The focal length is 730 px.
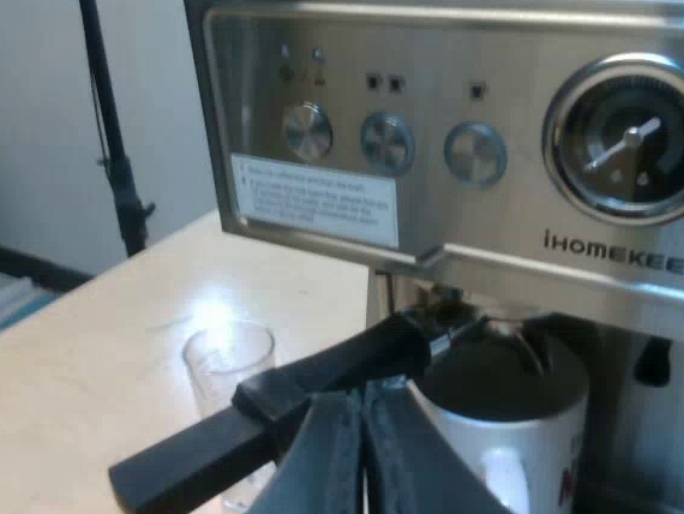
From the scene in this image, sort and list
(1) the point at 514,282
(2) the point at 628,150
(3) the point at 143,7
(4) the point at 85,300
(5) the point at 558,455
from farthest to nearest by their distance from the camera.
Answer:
(3) the point at 143,7
(4) the point at 85,300
(5) the point at 558,455
(1) the point at 514,282
(2) the point at 628,150

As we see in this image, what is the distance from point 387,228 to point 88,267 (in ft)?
6.33

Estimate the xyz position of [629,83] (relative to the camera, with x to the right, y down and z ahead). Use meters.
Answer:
(0.074, -0.045, 0.191)

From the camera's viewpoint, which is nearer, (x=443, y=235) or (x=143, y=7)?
(x=443, y=235)

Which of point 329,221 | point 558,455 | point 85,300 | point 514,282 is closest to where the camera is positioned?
point 514,282

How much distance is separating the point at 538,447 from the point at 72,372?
1.376 feet

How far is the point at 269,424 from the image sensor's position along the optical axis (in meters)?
0.24

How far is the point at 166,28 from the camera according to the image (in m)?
1.44

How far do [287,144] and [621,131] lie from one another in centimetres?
11.2

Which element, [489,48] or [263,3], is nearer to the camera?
[489,48]

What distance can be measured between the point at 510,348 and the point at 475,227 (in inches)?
4.37

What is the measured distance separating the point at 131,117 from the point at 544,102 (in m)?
1.52

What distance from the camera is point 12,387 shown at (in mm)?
586

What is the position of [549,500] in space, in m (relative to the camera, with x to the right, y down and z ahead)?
(0.092, 0.108, 0.324)

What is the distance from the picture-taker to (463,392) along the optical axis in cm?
31.2

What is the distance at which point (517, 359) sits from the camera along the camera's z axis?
32.6cm

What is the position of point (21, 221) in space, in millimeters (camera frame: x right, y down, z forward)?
(-904, -99, 2107)

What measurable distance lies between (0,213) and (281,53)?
6.976 feet

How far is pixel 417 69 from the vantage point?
219 mm

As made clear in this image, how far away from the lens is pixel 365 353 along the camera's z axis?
0.26 m

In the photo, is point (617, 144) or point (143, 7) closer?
point (617, 144)

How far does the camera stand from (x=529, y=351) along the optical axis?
12.43 inches

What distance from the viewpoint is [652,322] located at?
0.21m
